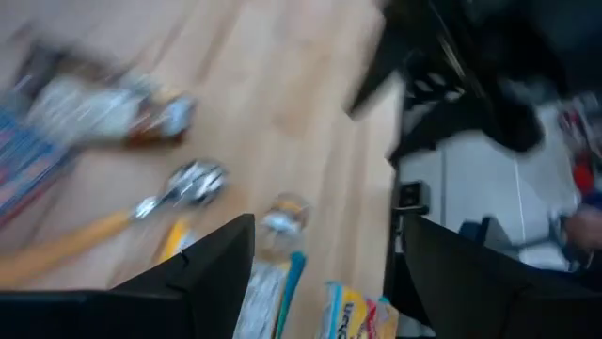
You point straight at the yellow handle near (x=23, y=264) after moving 18.7 cm left and 6.4 cm down.
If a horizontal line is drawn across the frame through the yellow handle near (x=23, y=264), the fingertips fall above it.
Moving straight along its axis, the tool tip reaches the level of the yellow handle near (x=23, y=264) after 6.2 cm.
